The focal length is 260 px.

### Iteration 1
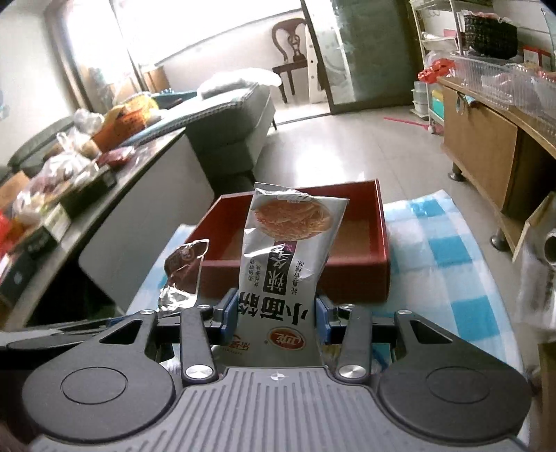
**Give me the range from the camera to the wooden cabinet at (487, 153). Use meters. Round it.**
Approx. 0.49 metres.

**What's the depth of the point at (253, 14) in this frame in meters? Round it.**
Approx. 2.11 metres.

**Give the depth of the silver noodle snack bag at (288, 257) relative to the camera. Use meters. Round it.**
Approx. 0.13 metres.


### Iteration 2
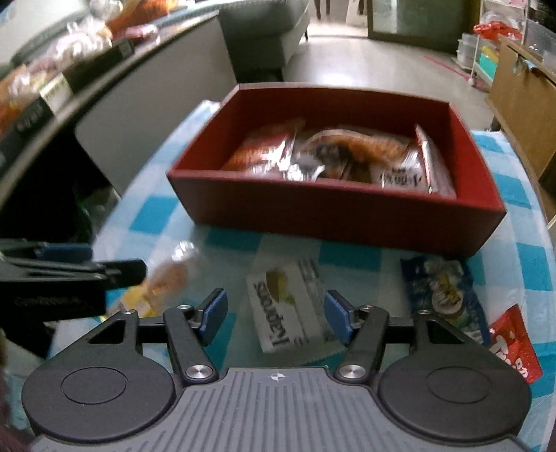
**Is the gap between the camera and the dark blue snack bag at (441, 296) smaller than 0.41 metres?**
Yes.

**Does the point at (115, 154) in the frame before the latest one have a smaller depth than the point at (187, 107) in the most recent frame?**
No.

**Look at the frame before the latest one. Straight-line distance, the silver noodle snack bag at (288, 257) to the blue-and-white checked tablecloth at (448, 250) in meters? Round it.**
Approx. 0.30 metres.

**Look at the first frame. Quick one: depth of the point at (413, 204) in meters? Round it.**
Approx. 0.41 metres.

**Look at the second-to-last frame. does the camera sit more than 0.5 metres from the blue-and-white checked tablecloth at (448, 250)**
No.

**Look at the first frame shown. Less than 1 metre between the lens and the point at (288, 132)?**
No.

